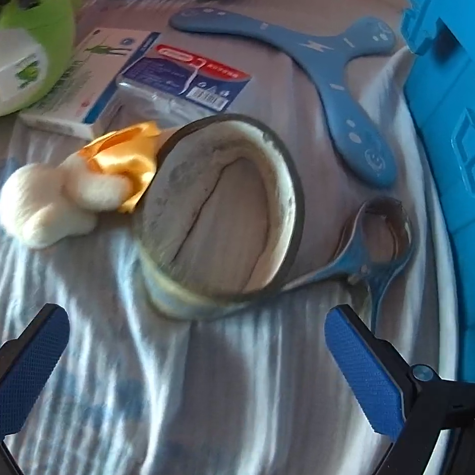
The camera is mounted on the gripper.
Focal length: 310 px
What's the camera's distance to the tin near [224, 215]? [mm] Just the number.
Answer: 162
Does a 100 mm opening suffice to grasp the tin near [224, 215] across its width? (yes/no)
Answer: Yes.
